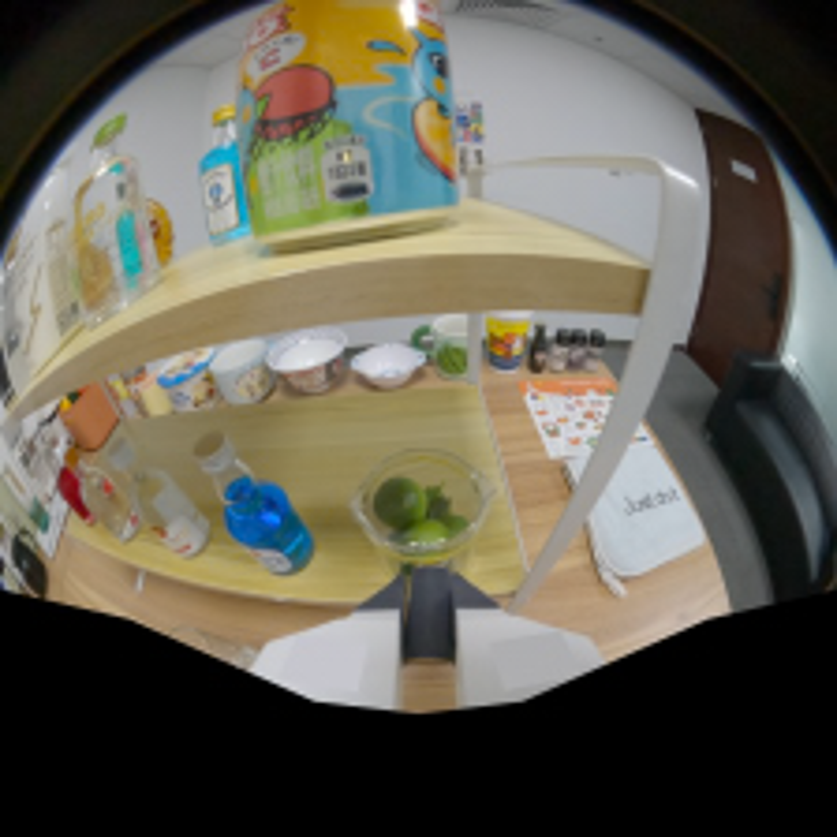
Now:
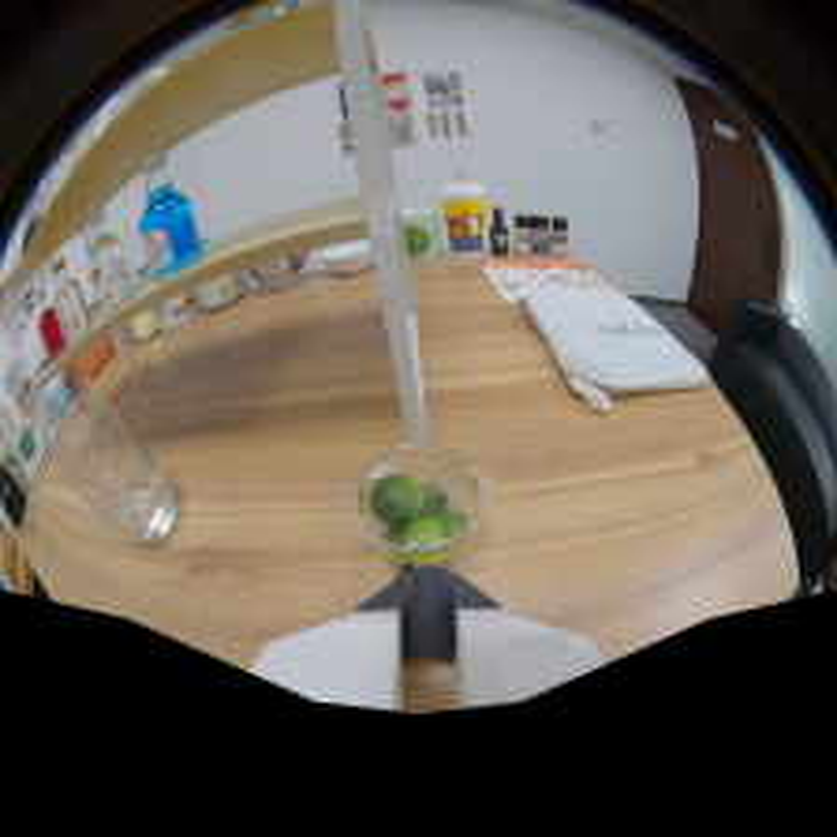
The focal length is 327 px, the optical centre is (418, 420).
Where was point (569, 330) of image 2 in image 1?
[605, 514]
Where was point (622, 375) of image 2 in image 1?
[638, 565]
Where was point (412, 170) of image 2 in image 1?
hidden
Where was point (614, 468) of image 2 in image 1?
[617, 641]
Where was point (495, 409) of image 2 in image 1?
[543, 600]
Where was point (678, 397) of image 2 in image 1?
[675, 565]
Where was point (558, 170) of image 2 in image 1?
[573, 216]
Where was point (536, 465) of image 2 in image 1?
hidden
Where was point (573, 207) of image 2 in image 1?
hidden
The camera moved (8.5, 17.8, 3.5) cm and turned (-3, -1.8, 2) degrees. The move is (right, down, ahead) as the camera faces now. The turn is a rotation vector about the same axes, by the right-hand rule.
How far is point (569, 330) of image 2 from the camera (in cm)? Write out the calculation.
Same point in image 1: (605, 514)
Lens distortion: too large to triangulate
Estimated depth ≈ 29.7 cm
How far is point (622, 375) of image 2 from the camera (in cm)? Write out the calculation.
Same point in image 1: (638, 565)
Lens distortion: too large to triangulate
Estimated depth ≈ 24.1 cm
